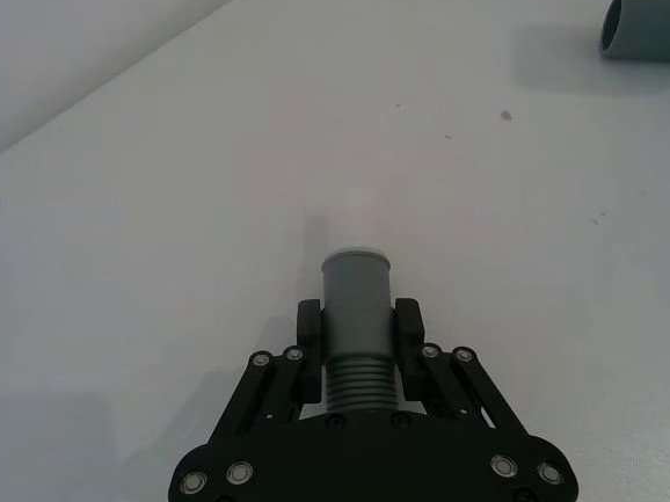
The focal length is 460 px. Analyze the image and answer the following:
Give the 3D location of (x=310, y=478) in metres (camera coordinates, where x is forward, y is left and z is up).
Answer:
(0.087, 0.005, -0.044)

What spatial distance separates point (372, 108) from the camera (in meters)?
0.203

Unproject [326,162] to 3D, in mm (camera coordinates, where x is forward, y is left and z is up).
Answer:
(193, 4, 37)

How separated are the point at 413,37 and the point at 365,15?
0.028 meters

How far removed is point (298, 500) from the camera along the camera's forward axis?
0.268 feet

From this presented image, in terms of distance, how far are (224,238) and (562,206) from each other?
13.8 centimetres

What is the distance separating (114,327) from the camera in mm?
171

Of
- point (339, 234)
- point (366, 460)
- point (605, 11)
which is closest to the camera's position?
point (366, 460)

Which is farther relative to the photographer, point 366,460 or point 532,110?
point 532,110

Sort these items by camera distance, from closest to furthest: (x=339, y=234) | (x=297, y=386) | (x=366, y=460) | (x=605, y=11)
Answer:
(x=366, y=460)
(x=297, y=386)
(x=339, y=234)
(x=605, y=11)

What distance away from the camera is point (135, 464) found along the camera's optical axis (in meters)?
0.147

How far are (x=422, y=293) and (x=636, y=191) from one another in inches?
4.24

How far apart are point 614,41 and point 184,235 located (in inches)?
8.71

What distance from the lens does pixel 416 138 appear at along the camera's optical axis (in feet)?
0.633

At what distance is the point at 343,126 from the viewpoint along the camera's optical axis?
19.9 cm

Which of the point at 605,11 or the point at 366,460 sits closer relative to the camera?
the point at 366,460

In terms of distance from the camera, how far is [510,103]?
0.206 metres

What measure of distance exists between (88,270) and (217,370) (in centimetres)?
7.0

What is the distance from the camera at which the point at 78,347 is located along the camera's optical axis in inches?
6.61

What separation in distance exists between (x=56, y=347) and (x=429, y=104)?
0.589 ft

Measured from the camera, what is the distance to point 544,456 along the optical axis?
9.0 centimetres

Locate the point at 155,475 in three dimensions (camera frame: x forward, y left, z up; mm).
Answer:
(145, 58, -73)
